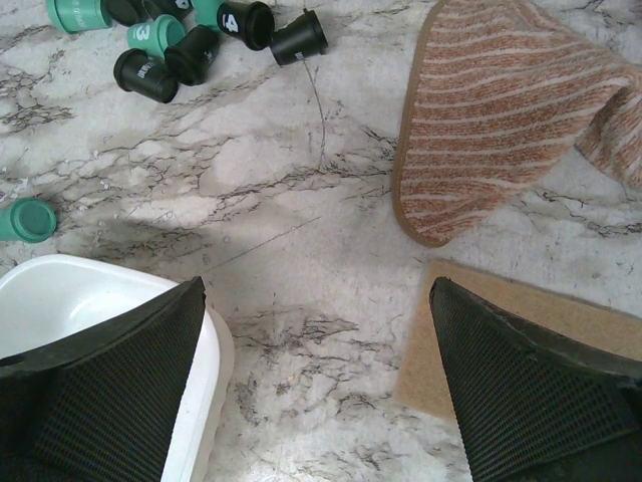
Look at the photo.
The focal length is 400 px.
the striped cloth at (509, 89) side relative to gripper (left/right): Right.
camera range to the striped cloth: 26.2cm.
